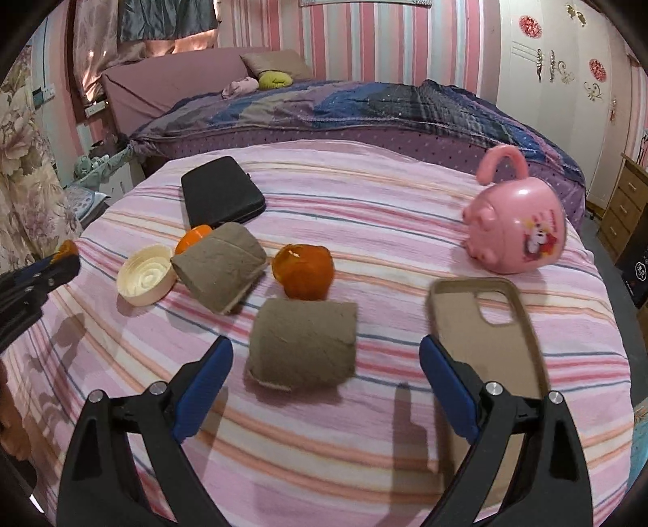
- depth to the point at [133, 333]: 0.143 meters
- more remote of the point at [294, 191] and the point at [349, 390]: The point at [294, 191]
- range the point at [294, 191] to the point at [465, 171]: 0.598 meters
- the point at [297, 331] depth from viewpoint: 0.120 meters
